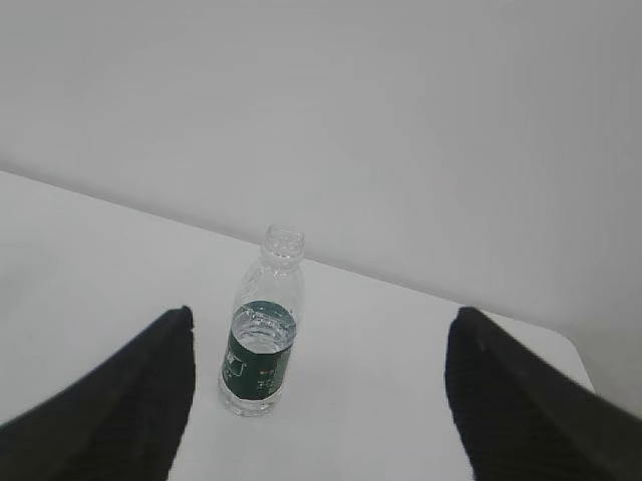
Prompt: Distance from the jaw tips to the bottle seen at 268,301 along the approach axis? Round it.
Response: Approx. 23 cm.

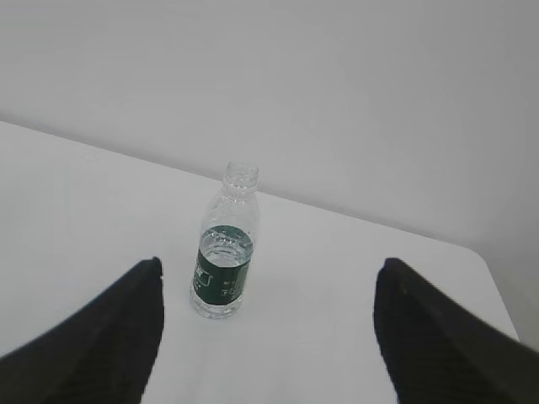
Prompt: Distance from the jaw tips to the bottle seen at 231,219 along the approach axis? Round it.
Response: Approx. 24 cm.

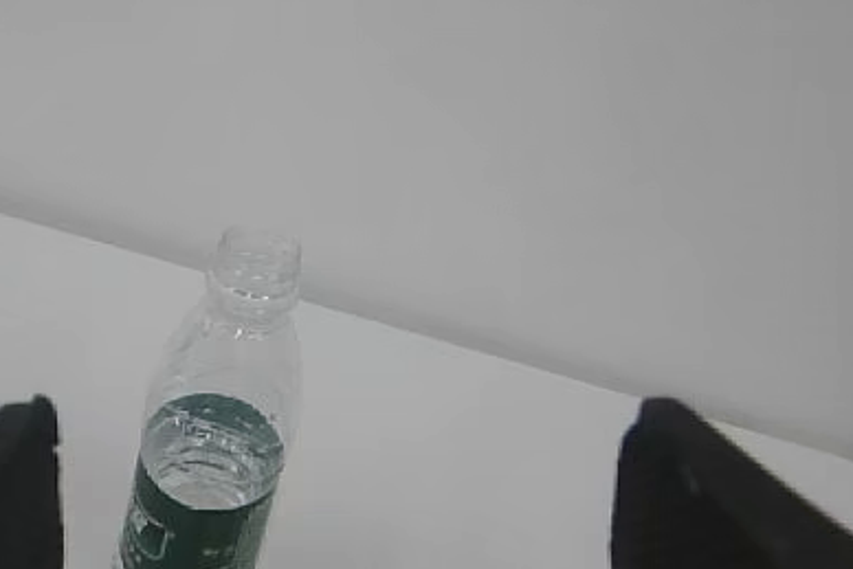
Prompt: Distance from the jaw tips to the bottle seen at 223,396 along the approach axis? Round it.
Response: Approx. 23 cm.

